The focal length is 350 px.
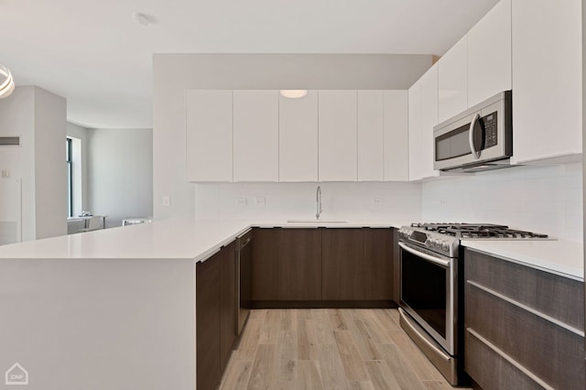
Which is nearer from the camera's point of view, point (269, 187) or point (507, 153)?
point (507, 153)

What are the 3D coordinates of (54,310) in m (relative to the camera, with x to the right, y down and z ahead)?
(-0.88, 0.43, 1.29)

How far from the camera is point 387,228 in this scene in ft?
10.7

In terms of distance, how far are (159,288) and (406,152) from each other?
296 centimetres

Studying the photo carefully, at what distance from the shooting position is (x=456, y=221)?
3.14m

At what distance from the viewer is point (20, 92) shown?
5266mm

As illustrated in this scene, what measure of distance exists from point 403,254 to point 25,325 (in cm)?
246

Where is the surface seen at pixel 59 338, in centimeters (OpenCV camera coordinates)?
(-86, 53, 129)

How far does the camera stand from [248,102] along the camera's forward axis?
357 cm

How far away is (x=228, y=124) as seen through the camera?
3.57 metres

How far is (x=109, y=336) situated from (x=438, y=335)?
1.81 m

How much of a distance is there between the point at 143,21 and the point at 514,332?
3.56 metres

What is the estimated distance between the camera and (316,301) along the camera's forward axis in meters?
3.31

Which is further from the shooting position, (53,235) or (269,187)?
(53,235)

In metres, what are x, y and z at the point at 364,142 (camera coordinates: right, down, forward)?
(0.74, -0.55, 3.60)

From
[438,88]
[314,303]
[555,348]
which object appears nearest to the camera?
[555,348]

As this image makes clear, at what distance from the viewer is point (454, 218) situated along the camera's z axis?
10.4ft

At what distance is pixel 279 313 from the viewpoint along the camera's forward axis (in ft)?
10.5

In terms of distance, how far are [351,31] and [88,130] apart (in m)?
7.58

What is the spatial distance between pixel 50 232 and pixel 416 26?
6065 millimetres

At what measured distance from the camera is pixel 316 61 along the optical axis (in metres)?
3.96

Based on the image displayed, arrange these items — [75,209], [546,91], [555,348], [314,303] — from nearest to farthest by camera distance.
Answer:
1. [555,348]
2. [546,91]
3. [314,303]
4. [75,209]

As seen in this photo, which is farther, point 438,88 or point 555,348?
point 438,88
